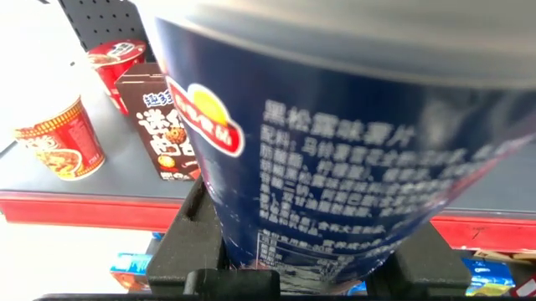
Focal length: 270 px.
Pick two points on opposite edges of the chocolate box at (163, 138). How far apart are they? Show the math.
Actual size ≈ 14.9 cm
Endpoints: (133, 66), (180, 179)
Size in pixels = √((180 - 133)² + (179 - 66)²) = 122 px
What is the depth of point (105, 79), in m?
0.429
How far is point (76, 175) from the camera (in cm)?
37.6
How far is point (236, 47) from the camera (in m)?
0.035
